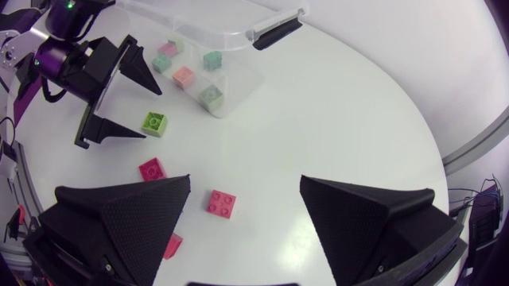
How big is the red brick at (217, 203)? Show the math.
Physical size ≈ 3.2 cm
Edge pixels: (208, 200), (232, 208)
Size in the image = √((232 − 208)² + (208 − 200)²) = 25 px
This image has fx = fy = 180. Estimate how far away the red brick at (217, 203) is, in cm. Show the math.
Depth = focal length × physical size / size in the image = 180 × 3.2 / 25 = 23.0 cm
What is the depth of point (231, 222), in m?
0.225
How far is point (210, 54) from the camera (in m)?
0.174
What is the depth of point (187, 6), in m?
0.318
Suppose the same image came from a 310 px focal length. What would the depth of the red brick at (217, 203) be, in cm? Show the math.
Depth = focal length × physical size / size in the image = 310 × 3.2 / 25 = 39.7 cm
